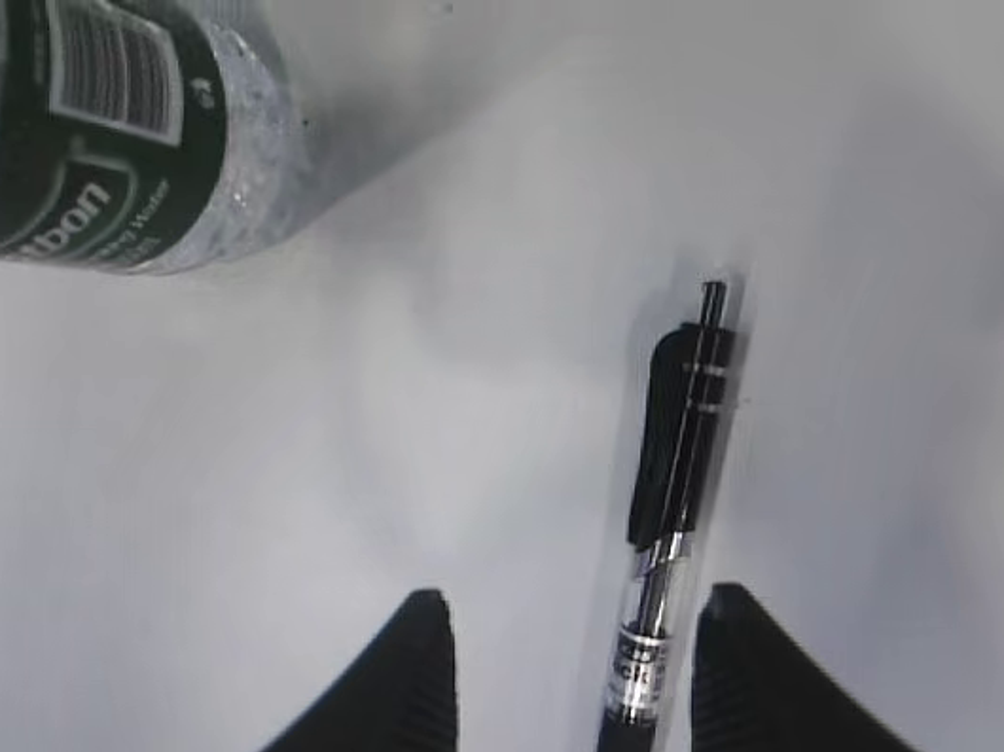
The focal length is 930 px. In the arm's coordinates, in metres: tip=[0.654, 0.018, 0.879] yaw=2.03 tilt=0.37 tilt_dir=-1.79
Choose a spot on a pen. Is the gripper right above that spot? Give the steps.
Pen: pixel (690, 368)
Spot straight below the gripper: (665, 475)
Offset right in the picture ≈ 0.005 m
Offset up in the picture ≈ 0.021 m
Picture right, in the arm's axes = (cos(yaw), sin(yaw)) = (cos(2.03), sin(2.03)) = (-0.443, 0.896)
Picture up, in the arm's axes = (-sin(yaw), cos(yaw)) = (-0.896, -0.443)
Move = offset right × picture right + offset up × picture up = 0.005 × (-0.443, 0.896) + 0.021 × (-0.896, -0.443) = (-0.021, -0.005) m
Target = tip + move = (0.654, 0.018) + (-0.021, -0.005) = (0.633, 0.013) m
Distance to move = √((-0.021)² + (-0.005)²) = 0.022 m
Lined up (within 0.02 m)? 0.022 ≥ 0.02, so no
